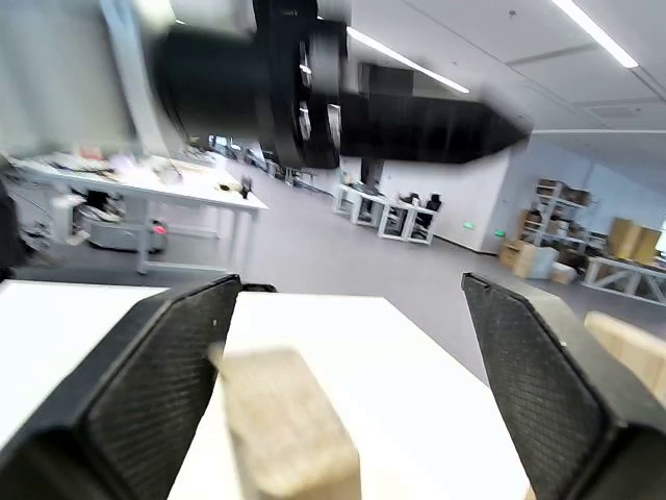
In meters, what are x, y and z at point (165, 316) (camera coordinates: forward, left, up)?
(0.065, 0.036, -0.010)

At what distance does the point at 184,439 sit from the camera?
0.228 ft

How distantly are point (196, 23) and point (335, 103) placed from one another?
2.69 inches

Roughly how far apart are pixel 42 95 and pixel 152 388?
0.419 ft

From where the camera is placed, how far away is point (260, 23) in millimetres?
129

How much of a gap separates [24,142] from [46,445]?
0.133m

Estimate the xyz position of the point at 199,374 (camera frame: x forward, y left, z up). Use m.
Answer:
(0.077, 0.035, -0.026)

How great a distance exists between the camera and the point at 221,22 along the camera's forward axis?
0.133m

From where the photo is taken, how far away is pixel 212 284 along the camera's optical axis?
8.6 cm

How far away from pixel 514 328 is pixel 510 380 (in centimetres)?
1.2

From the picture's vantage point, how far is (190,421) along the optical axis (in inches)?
2.86

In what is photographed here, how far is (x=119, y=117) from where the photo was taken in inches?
5.04

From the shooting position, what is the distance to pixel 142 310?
0.217 feet

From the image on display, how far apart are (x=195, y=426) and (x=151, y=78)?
129mm

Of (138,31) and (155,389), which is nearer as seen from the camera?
(155,389)

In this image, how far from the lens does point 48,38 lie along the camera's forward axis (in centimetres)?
10.9

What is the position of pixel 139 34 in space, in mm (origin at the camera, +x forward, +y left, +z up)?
(116, 75, 85)

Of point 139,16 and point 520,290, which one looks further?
point 139,16

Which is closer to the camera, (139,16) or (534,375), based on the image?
(534,375)

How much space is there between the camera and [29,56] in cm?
11.0

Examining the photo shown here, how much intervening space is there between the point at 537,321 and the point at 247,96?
135 millimetres
